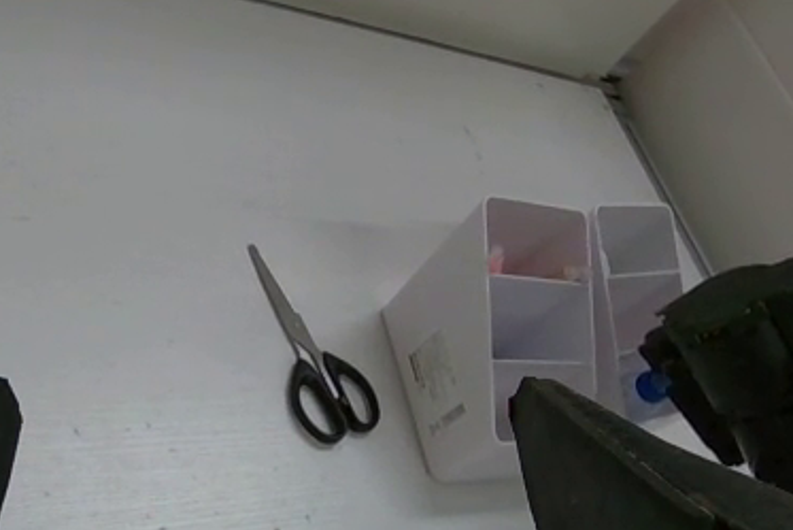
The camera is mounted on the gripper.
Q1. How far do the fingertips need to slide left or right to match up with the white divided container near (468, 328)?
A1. Right by 4.6 inches

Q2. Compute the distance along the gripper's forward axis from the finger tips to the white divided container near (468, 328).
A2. 9.6 inches

